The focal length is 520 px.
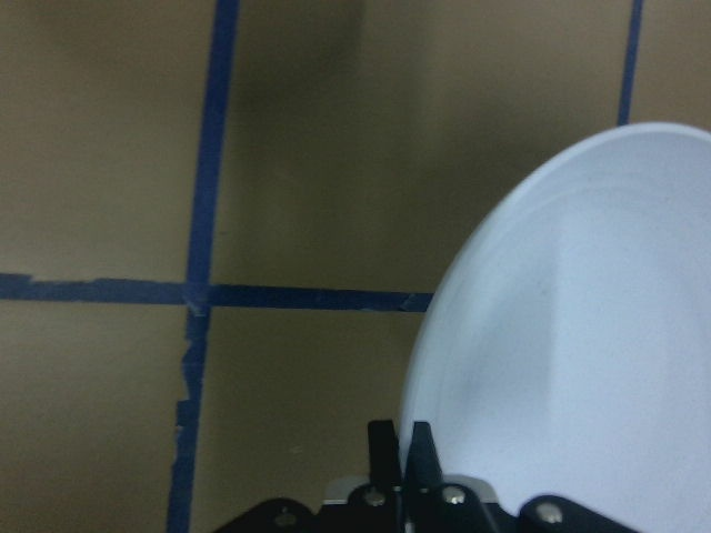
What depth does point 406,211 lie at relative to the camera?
0.264 metres

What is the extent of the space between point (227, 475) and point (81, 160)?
0.150 metres

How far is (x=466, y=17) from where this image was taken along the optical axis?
270 mm

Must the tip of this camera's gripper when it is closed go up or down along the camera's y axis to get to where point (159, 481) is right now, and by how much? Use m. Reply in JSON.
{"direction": "down", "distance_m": 0.035}

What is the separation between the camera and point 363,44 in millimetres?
249

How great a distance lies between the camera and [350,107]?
0.248m

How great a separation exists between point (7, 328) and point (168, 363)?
6.1cm

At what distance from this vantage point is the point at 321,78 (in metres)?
0.242

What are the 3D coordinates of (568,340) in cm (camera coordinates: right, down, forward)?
(8.1, 2.8, 20.0)

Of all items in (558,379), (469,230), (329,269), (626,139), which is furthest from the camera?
(469,230)

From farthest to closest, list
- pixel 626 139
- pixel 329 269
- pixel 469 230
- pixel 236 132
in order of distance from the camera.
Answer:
1. pixel 469 230
2. pixel 329 269
3. pixel 236 132
4. pixel 626 139

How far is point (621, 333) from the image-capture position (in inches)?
8.26

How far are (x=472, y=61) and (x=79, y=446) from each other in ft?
0.858

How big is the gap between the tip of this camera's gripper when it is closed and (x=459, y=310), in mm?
52

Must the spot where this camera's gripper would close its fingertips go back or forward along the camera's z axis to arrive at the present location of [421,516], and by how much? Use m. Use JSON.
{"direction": "back", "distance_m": 0.048}

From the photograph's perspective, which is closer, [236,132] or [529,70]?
[236,132]

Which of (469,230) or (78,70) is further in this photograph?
(469,230)

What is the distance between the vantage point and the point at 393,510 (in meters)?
0.109

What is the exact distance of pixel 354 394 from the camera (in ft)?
0.853

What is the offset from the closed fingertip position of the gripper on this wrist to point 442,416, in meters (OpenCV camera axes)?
(0.017, -0.005, 0.021)

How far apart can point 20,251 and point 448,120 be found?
0.670ft

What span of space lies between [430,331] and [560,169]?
68mm

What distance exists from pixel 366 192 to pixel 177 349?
0.374 feet

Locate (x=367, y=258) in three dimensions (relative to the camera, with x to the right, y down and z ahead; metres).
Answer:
(0.004, -0.005, 0.257)

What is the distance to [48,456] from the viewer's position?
207mm

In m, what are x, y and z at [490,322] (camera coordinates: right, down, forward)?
(0.048, 0.020, 0.186)

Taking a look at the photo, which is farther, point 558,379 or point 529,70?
point 529,70
